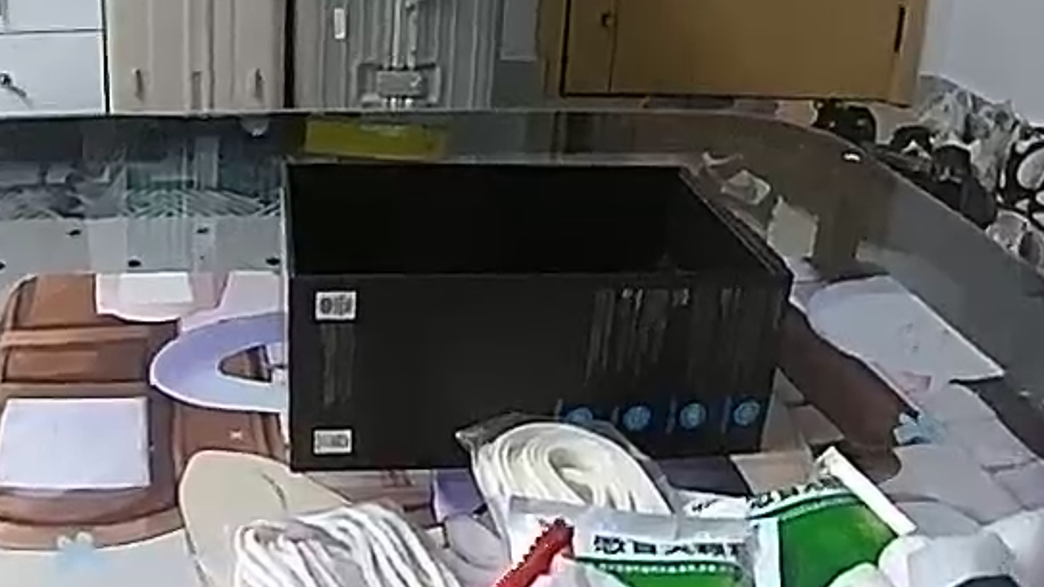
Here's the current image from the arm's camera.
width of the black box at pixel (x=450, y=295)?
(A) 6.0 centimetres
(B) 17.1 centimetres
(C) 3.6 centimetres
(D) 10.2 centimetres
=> (B)
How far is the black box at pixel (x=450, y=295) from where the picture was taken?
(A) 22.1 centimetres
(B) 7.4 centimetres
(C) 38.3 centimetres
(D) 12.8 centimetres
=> (C)
